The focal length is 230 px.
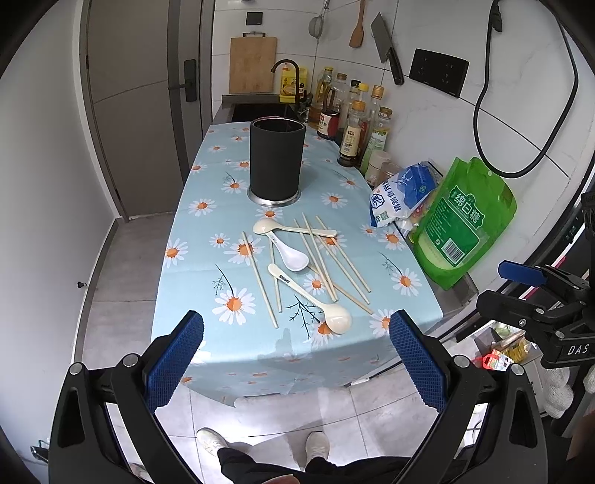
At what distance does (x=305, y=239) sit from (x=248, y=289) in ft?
0.470

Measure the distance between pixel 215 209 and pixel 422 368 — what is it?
45.8 cm

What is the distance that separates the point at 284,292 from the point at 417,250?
11.03 inches

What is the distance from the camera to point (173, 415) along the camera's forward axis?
2.551 feet

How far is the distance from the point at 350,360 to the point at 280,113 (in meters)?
1.285

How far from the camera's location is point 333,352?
30.3 cm

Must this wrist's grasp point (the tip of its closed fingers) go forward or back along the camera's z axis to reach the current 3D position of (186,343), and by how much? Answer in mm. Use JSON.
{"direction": "back", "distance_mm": 43}

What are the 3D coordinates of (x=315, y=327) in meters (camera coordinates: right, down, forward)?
(0.023, 0.109, 0.307)

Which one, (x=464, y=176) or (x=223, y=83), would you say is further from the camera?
(x=223, y=83)

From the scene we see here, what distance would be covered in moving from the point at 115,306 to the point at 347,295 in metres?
1.491

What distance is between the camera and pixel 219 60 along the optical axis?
90.9 cm

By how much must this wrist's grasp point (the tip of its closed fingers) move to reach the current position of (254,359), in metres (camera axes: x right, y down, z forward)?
(-0.057, 0.108, 0.140)

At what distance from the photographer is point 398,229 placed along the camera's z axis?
475 millimetres

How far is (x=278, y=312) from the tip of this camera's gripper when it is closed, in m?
0.197

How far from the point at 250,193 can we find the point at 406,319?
1.467ft

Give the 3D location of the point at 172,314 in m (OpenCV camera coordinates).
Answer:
(-0.185, 0.095, 0.290)

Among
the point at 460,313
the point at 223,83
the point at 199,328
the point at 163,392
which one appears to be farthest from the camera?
the point at 223,83

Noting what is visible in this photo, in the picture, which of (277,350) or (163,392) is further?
(277,350)

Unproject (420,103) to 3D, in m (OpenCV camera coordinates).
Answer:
(0.282, -0.340, 0.401)

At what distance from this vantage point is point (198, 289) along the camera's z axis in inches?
12.82

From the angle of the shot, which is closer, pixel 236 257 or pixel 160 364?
pixel 160 364

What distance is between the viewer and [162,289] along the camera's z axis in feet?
1.029

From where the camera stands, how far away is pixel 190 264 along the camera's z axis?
35.2cm

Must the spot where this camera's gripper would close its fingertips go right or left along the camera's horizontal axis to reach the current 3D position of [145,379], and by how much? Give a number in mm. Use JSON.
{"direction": "left", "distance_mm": 52}

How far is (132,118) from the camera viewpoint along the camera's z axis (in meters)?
1.011

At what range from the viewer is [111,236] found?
1.415 m

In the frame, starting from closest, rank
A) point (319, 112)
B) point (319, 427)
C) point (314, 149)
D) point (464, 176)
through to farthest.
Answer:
1. point (464, 176)
2. point (314, 149)
3. point (319, 112)
4. point (319, 427)
